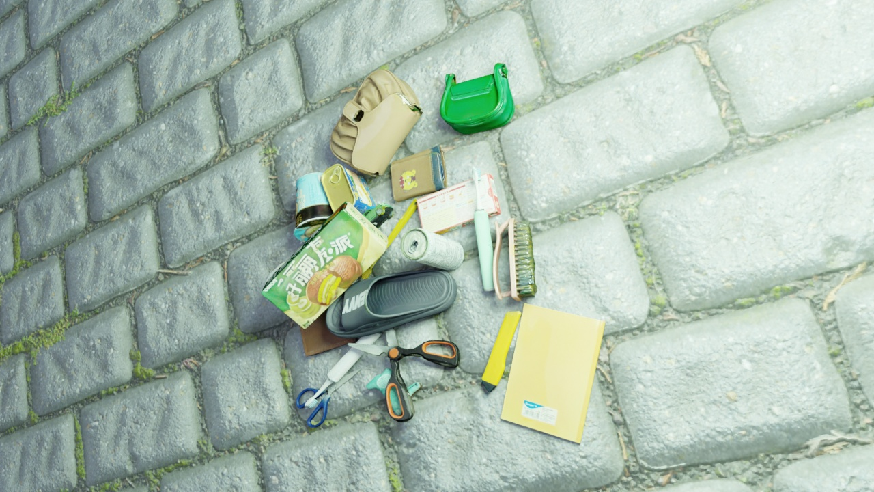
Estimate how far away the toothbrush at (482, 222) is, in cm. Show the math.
Edge pixels: (475, 168), (491, 291)
True size across the view ≈ 22.3 cm
Size in pixels = √((491 − 475)² + (291 − 168)²) = 124 px
Focal length ≈ 630 px
Depth = focal length × true size ÷ size in pixels = 630 × 22.3 ÷ 124 = 113.3 cm
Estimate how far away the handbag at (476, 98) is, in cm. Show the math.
Edge pixels: (439, 110), (512, 96)
True size across the view ≈ 14.0 cm
Size in pixels = √((512 − 439)² + (110 − 96)²) = 74 px
Depth = focal length × true size ÷ size in pixels = 630 × 14.0 ÷ 74 = 119.2 cm
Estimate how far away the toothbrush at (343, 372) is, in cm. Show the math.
Edge pixels: (367, 335), (313, 407)
True size across the view ≈ 17.8 cm
Size in pixels = √((367 − 313)² + (407 − 335)²) = 90 px
Depth = focal length × true size ÷ size in pixels = 630 × 17.8 ÷ 90 = 124.6 cm
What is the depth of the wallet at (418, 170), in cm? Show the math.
Edge pixels: (391, 181), (444, 166)
True size across the view ≈ 10.9 cm
Size in pixels = √((444 − 391)² + (181 − 166)²) = 55 px
Depth = focal length × true size ÷ size in pixels = 630 × 10.9 ÷ 55 = 124.9 cm
